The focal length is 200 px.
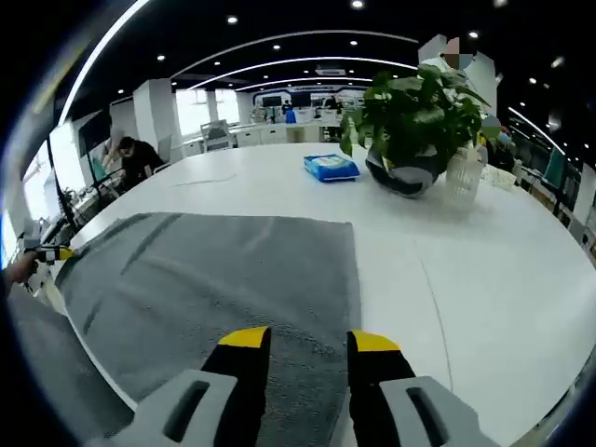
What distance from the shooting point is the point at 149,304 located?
18.4 cm

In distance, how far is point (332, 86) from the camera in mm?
5020

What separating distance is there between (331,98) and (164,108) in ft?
15.750

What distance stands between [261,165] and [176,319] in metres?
0.597

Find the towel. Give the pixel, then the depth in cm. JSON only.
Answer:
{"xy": [214, 270], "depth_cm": 23.6}

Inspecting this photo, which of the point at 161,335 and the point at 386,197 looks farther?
the point at 386,197

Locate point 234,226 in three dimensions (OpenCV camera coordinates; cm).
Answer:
(-12.3, -1.8, 32.2)

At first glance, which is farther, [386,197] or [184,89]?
[184,89]

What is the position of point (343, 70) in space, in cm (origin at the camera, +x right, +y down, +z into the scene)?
(118.9, -531.0, 447.1)

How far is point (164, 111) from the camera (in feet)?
8.951

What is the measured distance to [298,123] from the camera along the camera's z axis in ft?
9.317

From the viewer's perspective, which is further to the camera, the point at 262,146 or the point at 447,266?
the point at 262,146

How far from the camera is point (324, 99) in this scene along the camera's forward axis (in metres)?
5.050

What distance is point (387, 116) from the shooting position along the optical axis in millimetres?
317

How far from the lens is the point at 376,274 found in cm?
22.0

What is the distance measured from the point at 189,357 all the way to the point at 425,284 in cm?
26.6

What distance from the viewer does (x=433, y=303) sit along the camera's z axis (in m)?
0.175

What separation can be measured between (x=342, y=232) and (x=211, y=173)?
1.892 feet
